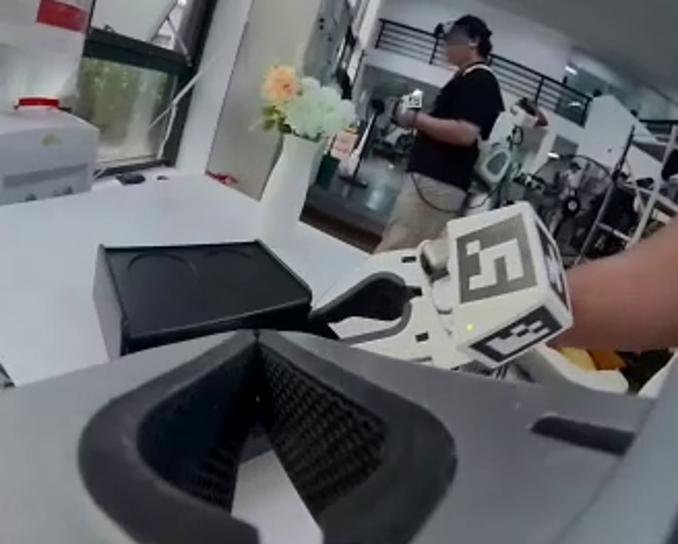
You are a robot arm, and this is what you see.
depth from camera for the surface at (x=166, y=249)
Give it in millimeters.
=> 370 millimeters
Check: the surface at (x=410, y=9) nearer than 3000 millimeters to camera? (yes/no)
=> no
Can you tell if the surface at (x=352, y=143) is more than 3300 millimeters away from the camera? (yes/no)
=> yes
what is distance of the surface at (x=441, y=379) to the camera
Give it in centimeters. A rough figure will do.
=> 8 centimeters
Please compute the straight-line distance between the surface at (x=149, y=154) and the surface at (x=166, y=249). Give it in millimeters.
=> 1861 millimeters
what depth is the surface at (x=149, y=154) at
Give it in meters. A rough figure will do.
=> 1.73 meters
